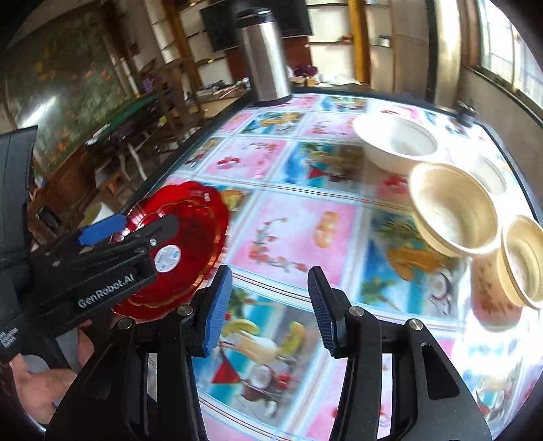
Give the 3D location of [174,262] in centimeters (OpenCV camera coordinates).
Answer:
(-12.7, 5.4, 25.8)

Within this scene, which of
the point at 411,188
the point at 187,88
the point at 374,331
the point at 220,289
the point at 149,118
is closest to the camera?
the point at 374,331

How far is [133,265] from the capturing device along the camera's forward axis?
0.303 feet

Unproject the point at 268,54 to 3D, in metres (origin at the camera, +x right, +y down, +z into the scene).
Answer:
(-0.001, -0.453, 0.436)

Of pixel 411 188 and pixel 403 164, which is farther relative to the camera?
pixel 403 164

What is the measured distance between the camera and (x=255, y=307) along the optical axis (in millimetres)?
206

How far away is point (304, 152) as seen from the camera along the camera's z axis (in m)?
0.356

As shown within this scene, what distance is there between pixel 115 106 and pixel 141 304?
3.396m

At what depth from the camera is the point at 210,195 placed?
0.863 ft

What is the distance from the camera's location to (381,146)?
1.073 feet

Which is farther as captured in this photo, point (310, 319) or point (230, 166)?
point (230, 166)

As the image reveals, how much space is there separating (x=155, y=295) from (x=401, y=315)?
0.903ft

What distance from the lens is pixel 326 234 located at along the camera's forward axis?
24.4cm

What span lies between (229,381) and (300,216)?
0.211m

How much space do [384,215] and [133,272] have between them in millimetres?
268

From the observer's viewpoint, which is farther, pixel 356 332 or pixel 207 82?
pixel 207 82

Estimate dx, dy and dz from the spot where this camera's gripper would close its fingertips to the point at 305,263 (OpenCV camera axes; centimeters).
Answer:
(3.9, 1.0, 9.7)

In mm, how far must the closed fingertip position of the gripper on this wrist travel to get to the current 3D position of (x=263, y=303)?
92

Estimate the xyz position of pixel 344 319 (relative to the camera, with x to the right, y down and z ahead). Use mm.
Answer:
(29, 37, 70)

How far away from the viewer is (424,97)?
1326mm

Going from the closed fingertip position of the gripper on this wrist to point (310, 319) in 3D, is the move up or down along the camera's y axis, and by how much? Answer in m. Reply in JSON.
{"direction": "down", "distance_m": 0.059}

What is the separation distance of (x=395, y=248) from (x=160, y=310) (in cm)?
26.9

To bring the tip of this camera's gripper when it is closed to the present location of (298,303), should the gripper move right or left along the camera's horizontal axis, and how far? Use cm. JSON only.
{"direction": "right", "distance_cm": 2.9}

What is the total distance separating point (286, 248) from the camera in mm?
244

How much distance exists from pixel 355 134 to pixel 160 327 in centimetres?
42.6

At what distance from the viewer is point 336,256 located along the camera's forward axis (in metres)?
0.223

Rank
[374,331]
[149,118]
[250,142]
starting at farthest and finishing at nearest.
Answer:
[149,118]
[250,142]
[374,331]
